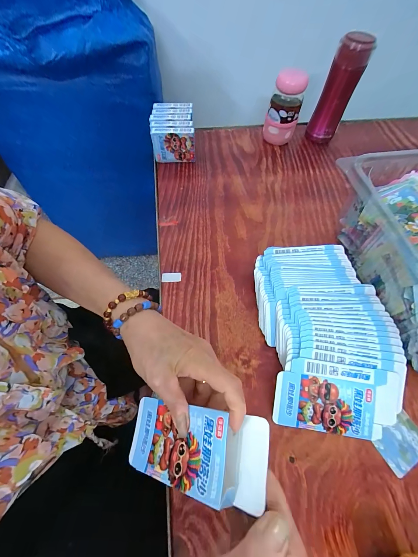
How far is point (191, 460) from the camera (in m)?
0.207
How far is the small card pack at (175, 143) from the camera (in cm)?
51.2
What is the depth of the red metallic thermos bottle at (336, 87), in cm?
50.4
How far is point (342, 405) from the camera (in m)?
0.280
